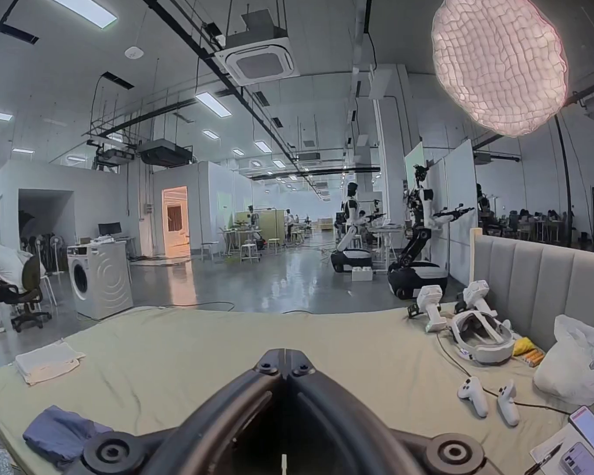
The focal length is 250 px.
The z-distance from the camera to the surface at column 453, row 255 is 306 cm.
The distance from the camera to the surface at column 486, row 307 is 82 cm.
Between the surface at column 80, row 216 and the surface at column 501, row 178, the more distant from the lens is the surface at column 501, row 178.
